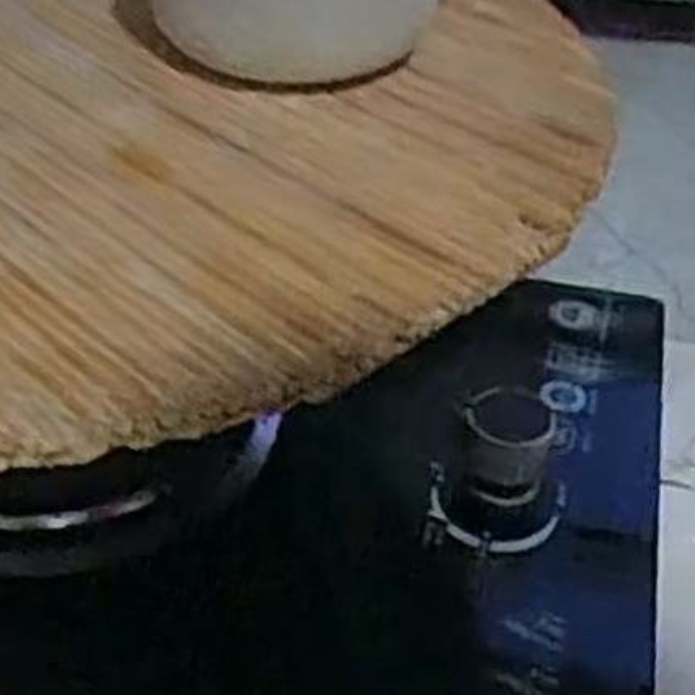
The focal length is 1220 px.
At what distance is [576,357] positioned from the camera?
61.3cm

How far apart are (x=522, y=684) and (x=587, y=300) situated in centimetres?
24.7

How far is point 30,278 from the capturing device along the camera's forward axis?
33.8cm

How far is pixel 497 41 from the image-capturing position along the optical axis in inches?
18.61

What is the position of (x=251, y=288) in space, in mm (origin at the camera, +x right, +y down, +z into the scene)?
(-27, -16, 336)

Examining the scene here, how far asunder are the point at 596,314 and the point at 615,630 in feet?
0.662

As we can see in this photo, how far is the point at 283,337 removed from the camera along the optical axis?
0.321 meters

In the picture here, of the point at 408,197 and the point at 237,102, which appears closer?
the point at 408,197

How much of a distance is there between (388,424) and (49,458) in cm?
25.8

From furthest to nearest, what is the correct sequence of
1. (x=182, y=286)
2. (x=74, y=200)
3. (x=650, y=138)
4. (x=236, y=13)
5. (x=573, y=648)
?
(x=650, y=138)
(x=573, y=648)
(x=236, y=13)
(x=74, y=200)
(x=182, y=286)

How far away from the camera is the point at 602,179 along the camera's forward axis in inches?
15.67

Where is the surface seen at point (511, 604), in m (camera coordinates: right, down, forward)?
(0.066, 0.104, 0.492)

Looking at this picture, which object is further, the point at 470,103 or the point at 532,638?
the point at 532,638

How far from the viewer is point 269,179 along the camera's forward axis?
382 mm

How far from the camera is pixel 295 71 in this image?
423 millimetres

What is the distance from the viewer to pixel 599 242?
694 mm

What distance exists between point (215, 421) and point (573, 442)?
297 mm

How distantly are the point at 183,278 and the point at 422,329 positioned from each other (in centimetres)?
6.7

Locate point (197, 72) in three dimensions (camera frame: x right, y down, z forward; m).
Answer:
(-0.054, -0.098, 0.441)

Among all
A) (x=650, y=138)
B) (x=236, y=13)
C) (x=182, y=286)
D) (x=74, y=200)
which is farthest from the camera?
(x=650, y=138)

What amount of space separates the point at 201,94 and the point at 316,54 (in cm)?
4.5

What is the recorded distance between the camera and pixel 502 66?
0.458m

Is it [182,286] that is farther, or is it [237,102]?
[237,102]
